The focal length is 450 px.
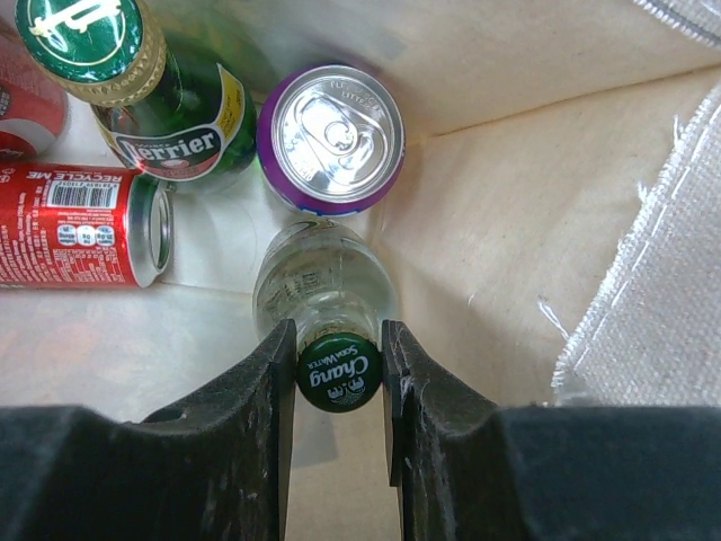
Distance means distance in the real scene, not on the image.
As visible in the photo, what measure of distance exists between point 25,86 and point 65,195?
5.4 cm

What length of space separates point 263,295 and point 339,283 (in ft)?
0.133

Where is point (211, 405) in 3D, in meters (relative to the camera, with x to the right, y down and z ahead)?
(-0.026, 0.022, 0.075)

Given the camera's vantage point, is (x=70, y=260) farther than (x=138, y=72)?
Yes

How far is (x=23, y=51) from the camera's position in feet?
0.689

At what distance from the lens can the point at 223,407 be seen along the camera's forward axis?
0.239ft

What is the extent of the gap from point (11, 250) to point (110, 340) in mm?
67

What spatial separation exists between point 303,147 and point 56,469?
157mm

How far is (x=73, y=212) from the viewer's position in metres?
0.208

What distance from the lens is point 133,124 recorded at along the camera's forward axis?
14.1 cm

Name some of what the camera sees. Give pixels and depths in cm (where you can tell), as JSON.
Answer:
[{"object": "clear Chang soda water bottle", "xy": [327, 282]}, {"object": "purple can", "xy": [330, 138], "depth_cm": 17.6}, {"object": "canvas wall", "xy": [507, 225]}, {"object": "red can", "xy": [85, 223], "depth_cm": 20.8}, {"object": "green Perrier bottle", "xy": [169, 113], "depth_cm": 14.3}]

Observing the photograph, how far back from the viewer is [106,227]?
0.210m

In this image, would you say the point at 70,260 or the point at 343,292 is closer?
the point at 343,292

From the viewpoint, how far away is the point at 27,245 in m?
0.205

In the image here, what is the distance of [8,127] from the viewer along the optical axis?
0.206m

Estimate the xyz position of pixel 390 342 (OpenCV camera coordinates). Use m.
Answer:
(0.009, 0.021, 0.137)

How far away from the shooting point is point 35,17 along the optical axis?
0.090 meters

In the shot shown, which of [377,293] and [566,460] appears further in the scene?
[377,293]
